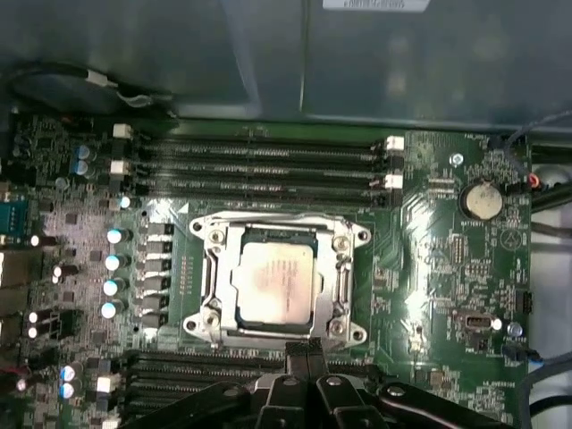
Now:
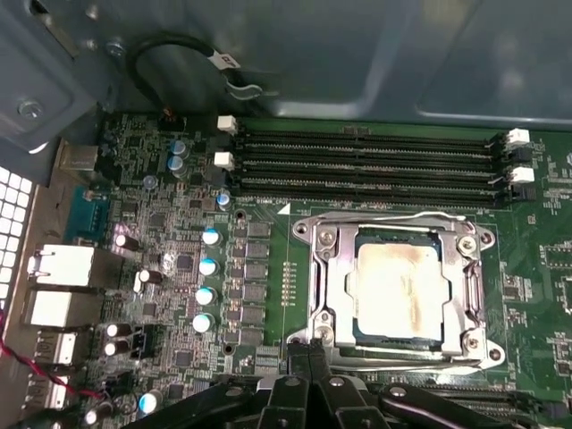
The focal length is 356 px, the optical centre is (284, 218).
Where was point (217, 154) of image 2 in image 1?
[113, 163]
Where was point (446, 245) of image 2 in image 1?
[322, 244]
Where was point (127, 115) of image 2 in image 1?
[37, 116]
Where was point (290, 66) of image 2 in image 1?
[168, 82]
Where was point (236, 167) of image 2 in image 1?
[133, 173]
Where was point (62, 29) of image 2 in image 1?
out of view
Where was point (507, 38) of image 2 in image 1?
[352, 69]
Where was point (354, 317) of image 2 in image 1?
[237, 306]
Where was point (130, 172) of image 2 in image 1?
[44, 174]
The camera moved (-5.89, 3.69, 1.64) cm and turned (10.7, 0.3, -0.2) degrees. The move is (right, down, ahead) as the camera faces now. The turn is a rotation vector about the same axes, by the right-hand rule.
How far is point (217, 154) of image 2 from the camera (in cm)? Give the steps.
Match in image 1: (113, 163)
Lens distortion: small
Without the rotation = (113, 163) rotated by (-10.7, -0.3, 0.2) degrees = (113, 229)
Disparity in x = 113 − 217 = -104 px
Pixels from centre = 113 − 284 = -171 px
Depth = (focal length × move right − pixels from centre × move ahead) / disparity = (356 × (-5.89) − (-171) × 1.64) / (-104) = (-2096.84 − (-280.44)) / (-104) = -1816.4 / (-104) = 17.5 cm
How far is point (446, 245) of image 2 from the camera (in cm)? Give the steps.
Match in image 1: (322, 244)
Lens distortion: small
Without the rotation = (322, 244) rotated by (-10.7, -0.3, 0.2) degrees = (321, 313)
Disparity in x = 321 − 446 = -125 px
Pixels from centre = 321 − 284 = 37 px
Depth = (focal length × move right − pixels from centre × move ahead) / disparity = (356 × (-5.89) − 37 × 1.64) / (-125) = (-2096.84 − 60.68) / (-125) = -2157.52 / (-125) = 17.3 cm
